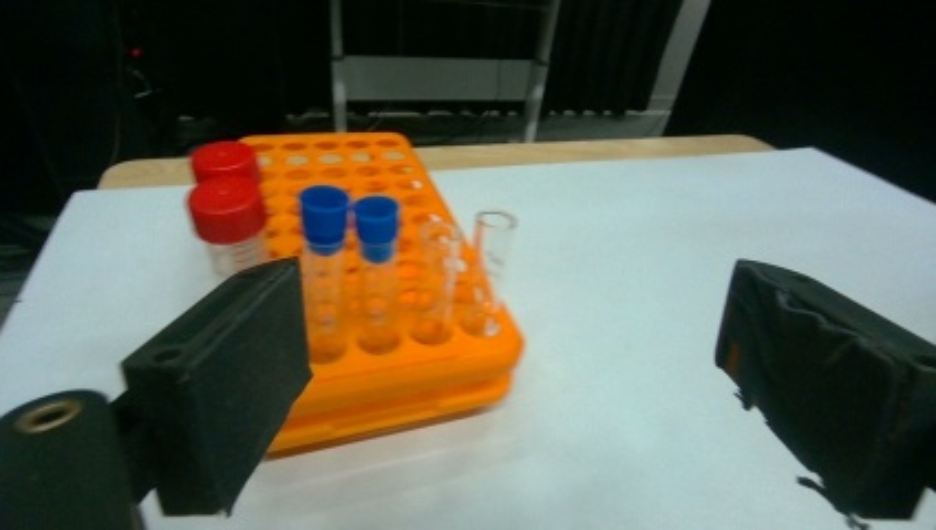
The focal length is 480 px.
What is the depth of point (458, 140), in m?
2.08
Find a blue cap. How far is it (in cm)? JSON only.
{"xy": [323, 199], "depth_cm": 15.8}
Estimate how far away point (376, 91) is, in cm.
169.5
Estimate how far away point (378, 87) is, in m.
1.69
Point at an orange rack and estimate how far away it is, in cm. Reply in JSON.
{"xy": [376, 394], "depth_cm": 19.2}
